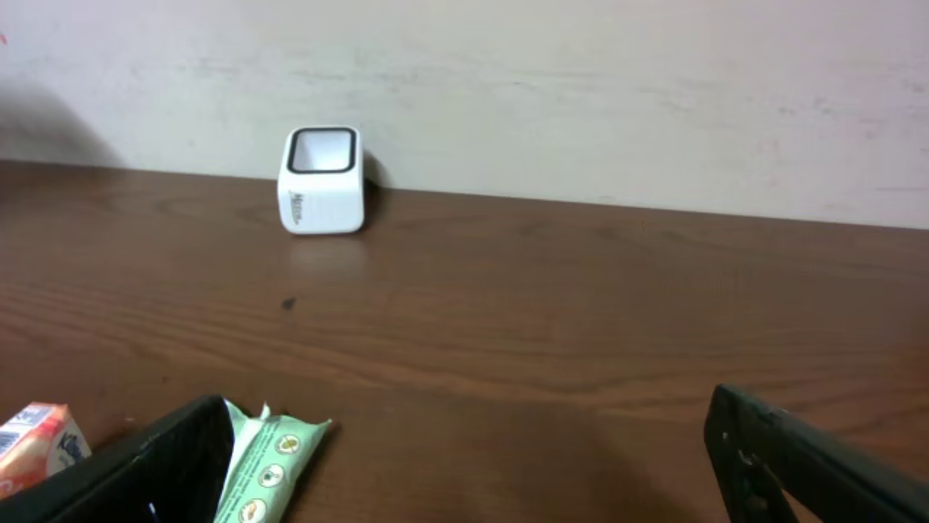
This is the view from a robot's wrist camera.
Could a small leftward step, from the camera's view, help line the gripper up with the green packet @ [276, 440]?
yes
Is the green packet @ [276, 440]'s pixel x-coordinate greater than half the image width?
no
